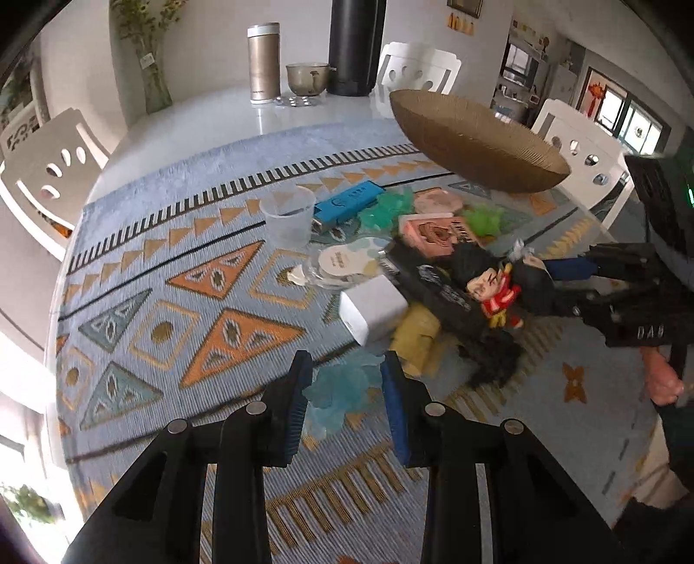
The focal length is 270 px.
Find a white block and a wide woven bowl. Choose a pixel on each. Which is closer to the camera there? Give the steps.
White block: at (373, 309), depth: about 13.9 cm
Wide woven bowl: at (473, 139), depth: about 19.6 cm
Depths: 13.9 < 19.6
Closer to the camera: white block
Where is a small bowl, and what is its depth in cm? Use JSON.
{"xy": [308, 78], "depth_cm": 44.2}
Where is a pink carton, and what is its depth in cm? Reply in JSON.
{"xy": [436, 230], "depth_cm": 19.2}
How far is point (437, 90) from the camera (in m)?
0.61
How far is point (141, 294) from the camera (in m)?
0.16
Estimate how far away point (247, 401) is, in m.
0.13
